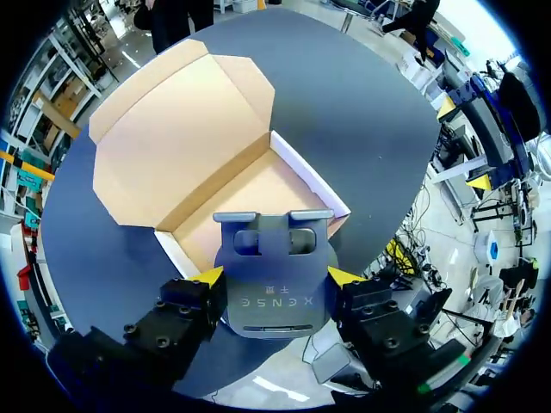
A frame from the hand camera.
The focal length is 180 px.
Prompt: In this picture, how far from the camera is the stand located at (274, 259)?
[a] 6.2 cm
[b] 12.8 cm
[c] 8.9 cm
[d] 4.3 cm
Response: [c]

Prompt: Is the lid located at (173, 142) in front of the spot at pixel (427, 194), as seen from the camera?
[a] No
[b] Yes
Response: [b]

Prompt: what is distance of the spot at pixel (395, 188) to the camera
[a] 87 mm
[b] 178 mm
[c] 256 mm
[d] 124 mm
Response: [c]

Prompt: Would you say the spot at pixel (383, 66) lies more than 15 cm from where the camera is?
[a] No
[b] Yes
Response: [b]

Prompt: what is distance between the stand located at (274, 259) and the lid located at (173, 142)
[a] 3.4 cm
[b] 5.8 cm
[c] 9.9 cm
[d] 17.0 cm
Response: [d]

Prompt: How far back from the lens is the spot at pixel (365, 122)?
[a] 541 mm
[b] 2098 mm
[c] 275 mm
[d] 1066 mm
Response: [c]

